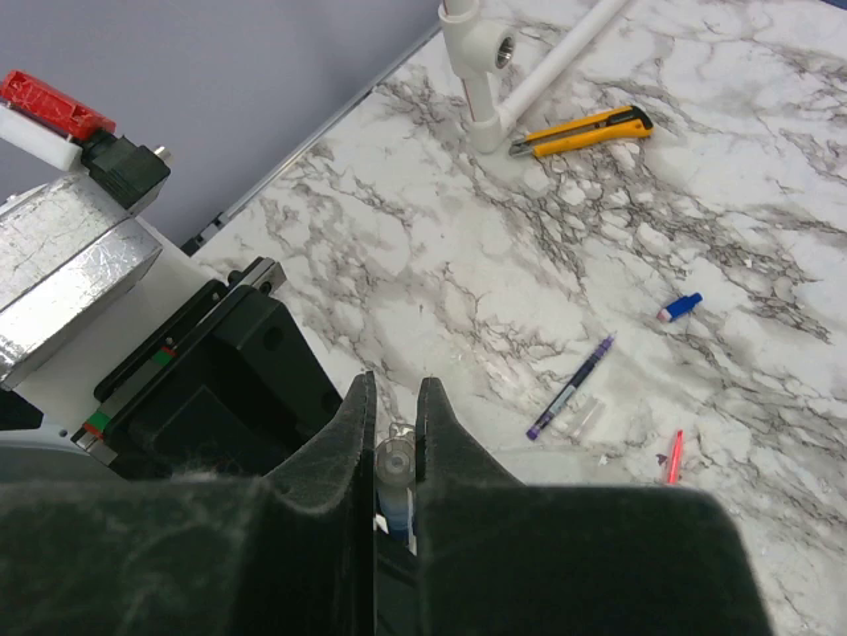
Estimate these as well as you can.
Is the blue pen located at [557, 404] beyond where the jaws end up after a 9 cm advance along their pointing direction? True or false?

True.

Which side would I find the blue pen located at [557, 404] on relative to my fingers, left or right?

Right.

